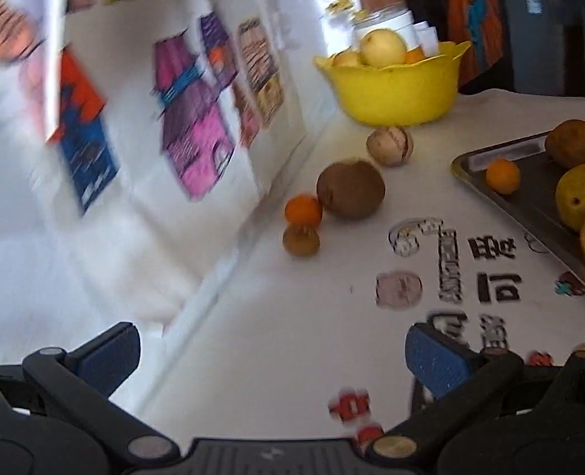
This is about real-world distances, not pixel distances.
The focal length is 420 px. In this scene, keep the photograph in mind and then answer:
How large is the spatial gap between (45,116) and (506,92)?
2.145 feet

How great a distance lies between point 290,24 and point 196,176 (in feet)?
1.008

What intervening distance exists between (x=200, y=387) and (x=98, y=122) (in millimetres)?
160

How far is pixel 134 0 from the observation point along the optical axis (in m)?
0.203

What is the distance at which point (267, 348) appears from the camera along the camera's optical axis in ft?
0.827

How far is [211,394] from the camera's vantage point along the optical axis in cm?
22.5

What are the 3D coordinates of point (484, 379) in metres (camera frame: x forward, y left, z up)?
(0.080, -0.042, -0.031)

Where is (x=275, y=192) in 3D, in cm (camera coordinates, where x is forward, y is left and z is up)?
(40.3, 1.6, 4.3)

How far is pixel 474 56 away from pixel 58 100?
3.726 ft

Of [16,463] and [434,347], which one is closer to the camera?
[16,463]

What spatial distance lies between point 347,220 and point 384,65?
0.688 ft

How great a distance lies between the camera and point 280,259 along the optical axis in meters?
0.332

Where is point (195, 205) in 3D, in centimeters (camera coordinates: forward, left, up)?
(27.3, 6.5, 2.1)

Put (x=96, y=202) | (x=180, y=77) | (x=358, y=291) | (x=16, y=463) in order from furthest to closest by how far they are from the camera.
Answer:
(x=358, y=291) > (x=180, y=77) > (x=96, y=202) > (x=16, y=463)

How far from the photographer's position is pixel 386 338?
0.242m

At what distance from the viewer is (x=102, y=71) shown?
19.0 cm

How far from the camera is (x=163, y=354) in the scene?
244 mm

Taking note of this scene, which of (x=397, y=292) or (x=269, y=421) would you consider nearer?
(x=269, y=421)

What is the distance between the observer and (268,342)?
0.838 ft

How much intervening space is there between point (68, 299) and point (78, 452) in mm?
145

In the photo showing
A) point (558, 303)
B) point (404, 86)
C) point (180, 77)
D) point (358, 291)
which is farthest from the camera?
point (404, 86)

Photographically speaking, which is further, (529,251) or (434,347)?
(529,251)

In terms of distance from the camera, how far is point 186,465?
5.5cm
